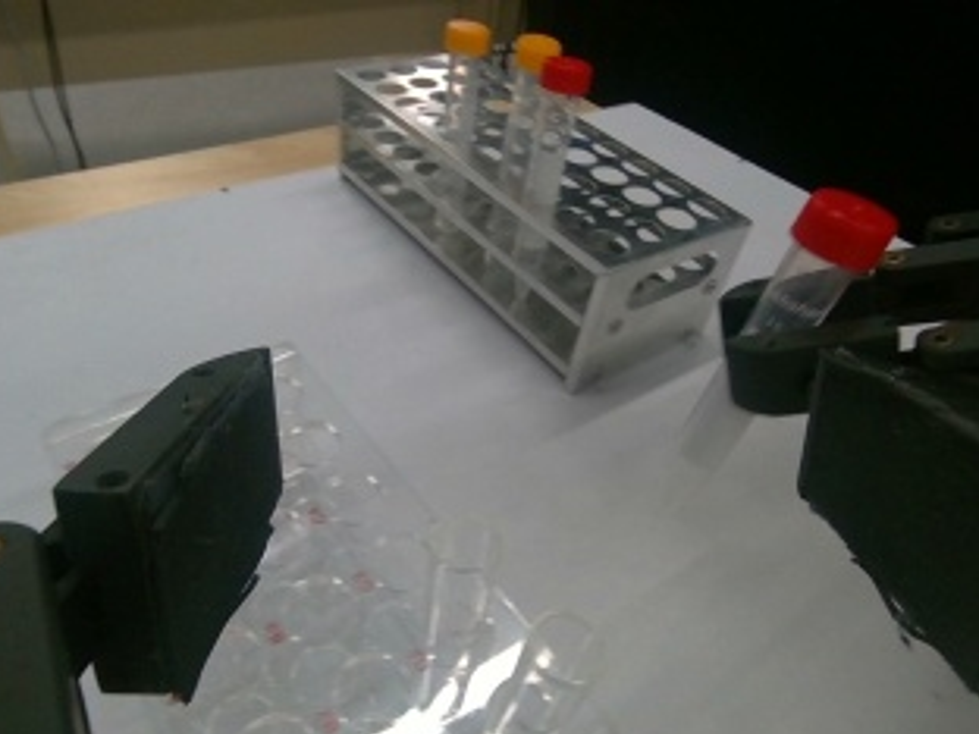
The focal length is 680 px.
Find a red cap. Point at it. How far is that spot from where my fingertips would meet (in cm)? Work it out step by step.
Where the fingertips would meet: at (531, 388), depth ≈ 11.2 cm
Red cap: at (842, 227), depth ≈ 15.8 cm
Forward = object depth − fingertip depth = 15.8 − 11.2 = 4.6 cm
Right of the fingertips ≈ 7.7 cm
Down from the fingertips ≈ -3.7 cm
Distance = √(forward² + right² + down²) = √(4.6² + 7.7² + (-3.7)²) = 9.7 cm
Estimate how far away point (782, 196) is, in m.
0.532
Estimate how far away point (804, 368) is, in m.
0.172
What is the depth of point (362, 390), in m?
0.319
